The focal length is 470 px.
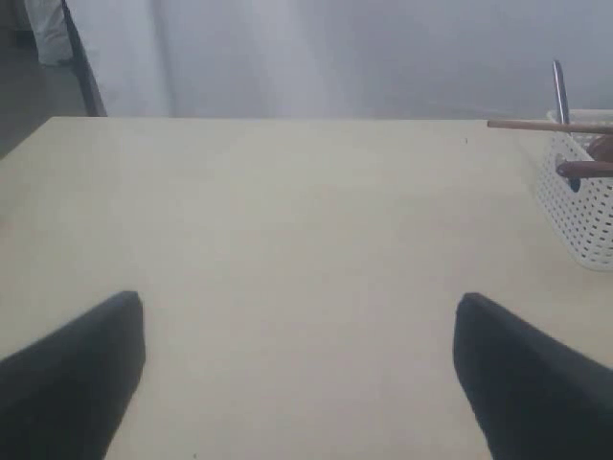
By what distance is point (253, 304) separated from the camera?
0.386 meters

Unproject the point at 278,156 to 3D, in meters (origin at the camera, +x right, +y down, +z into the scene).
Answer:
(-0.035, -0.068, 0.613)

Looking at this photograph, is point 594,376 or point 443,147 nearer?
point 594,376

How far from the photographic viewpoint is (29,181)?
1.792 feet

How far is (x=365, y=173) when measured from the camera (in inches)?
22.59

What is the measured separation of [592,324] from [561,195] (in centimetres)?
13.6

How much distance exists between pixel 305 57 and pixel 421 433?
27.56 inches

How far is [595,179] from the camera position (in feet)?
1.307

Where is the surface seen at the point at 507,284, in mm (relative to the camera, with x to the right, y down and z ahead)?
(173, 64, 407)

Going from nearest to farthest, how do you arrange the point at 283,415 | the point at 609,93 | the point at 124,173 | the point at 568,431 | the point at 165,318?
the point at 568,431, the point at 283,415, the point at 165,318, the point at 124,173, the point at 609,93

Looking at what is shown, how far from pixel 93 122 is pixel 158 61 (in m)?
0.212

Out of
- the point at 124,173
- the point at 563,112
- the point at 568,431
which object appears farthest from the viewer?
the point at 124,173

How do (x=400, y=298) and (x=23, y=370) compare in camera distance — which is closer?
(x=23, y=370)

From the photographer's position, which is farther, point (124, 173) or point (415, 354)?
point (124, 173)

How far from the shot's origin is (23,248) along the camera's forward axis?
1.449ft

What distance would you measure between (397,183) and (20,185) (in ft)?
1.411

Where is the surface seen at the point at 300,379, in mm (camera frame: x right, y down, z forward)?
(-3, 117, 326)

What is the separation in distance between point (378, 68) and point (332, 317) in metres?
0.611

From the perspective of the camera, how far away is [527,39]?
84.0 centimetres

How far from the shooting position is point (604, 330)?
362 mm

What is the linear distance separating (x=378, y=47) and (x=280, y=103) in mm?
207

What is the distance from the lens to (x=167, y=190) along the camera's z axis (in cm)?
53.7

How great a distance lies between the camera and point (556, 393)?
0.259ft
